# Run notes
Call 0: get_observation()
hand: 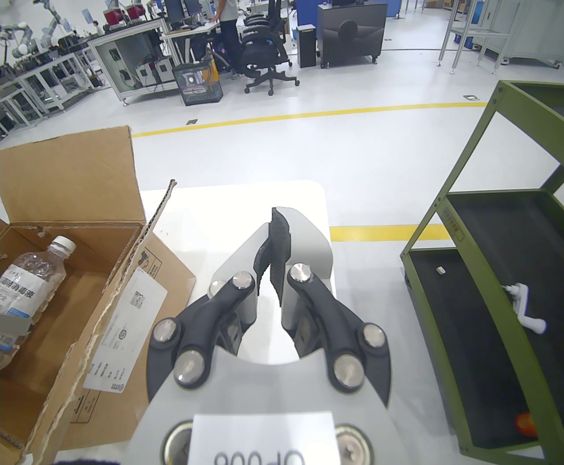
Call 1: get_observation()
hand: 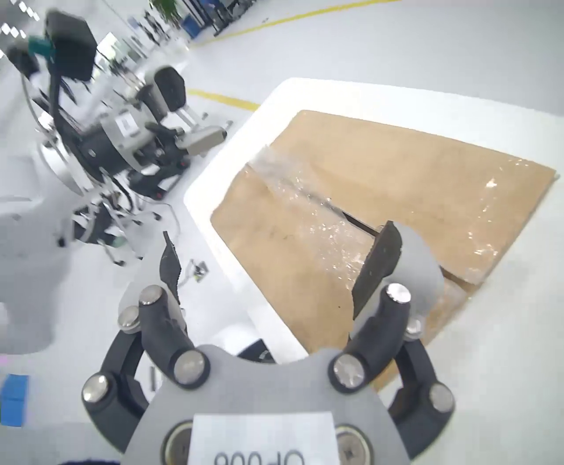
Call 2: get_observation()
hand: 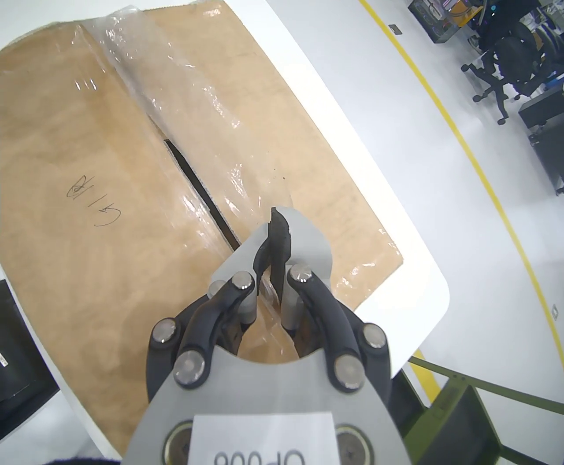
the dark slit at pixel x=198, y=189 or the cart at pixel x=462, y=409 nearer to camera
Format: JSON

{"answer": "dark slit"}

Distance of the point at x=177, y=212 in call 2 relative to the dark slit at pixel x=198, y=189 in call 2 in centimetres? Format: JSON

{"answer_cm": 2.1}

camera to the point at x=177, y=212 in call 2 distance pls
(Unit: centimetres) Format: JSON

{"answer_cm": 14.5}

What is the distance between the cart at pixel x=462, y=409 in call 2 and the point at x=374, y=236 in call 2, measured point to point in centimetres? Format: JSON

{"answer_cm": 83.6}

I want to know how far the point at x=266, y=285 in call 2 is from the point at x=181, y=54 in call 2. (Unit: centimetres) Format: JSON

{"answer_cm": 20.1}

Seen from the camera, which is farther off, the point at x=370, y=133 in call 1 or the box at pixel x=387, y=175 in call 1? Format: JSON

{"answer": "point at x=370, y=133 in call 1"}

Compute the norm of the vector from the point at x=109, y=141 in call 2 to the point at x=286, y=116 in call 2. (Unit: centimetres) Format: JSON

{"answer_cm": 13.8}

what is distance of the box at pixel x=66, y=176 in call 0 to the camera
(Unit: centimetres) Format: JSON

{"answer_cm": 27.2}

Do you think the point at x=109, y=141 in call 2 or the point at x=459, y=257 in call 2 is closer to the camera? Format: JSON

{"answer": "point at x=109, y=141 in call 2"}

